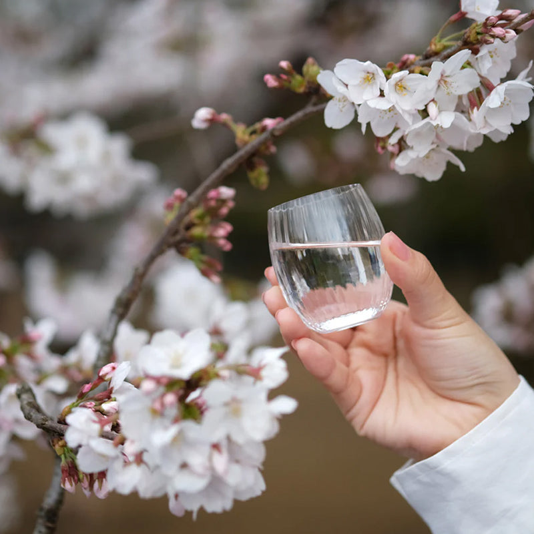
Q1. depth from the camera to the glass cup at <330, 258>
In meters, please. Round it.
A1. 0.46 meters

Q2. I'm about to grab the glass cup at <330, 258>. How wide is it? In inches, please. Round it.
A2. 3 inches

